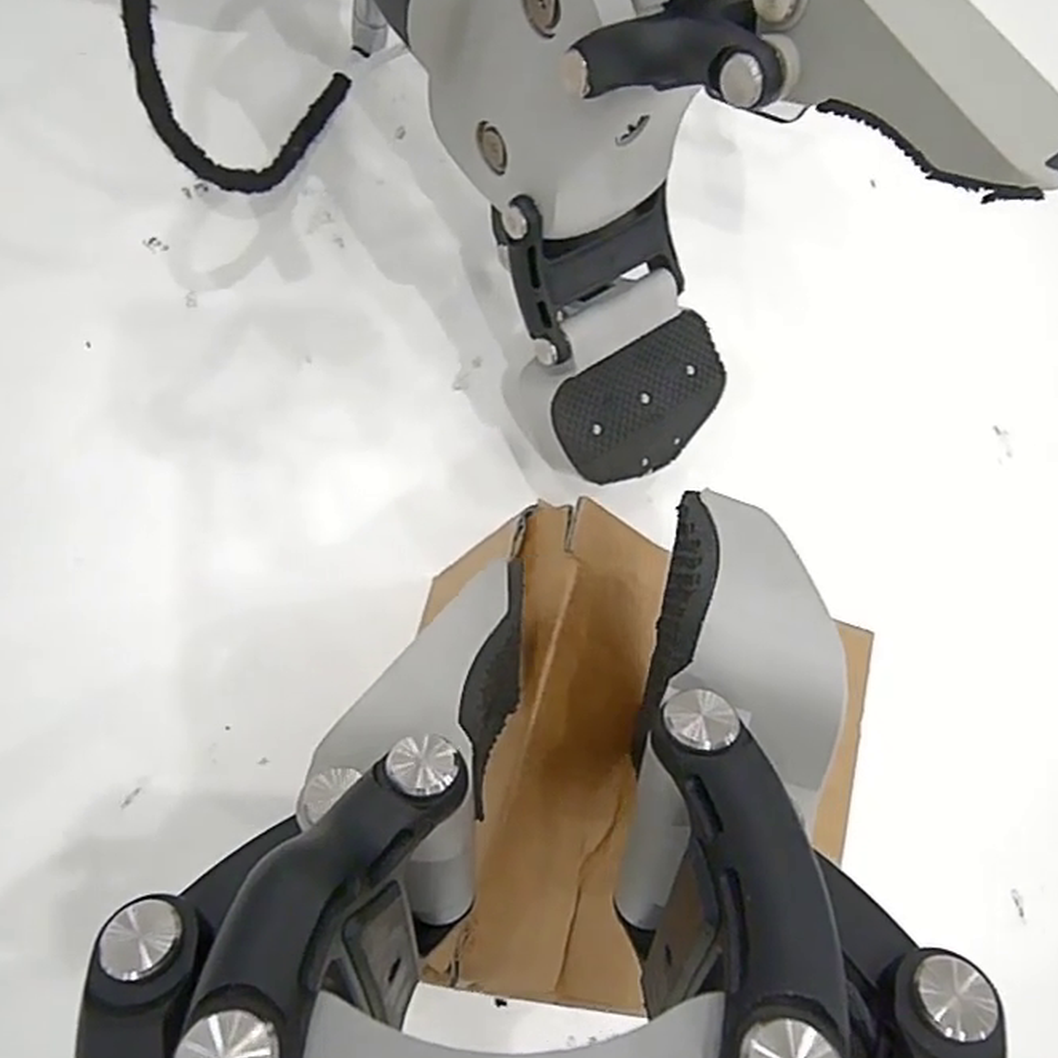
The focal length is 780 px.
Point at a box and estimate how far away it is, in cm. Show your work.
Pixel: (540, 930)
Opposite edges: (522, 997), (550, 508)
Apparent size = √((550 - 522)² + (997 - 508)²) = 490 px
Physical size ≈ 8.2 cm
Depth = focal length × physical size / apparent size = 780 × 8.2 / 490 = 13.1 cm
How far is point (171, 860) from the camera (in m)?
0.183
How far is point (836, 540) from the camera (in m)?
0.270
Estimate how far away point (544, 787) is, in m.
0.123
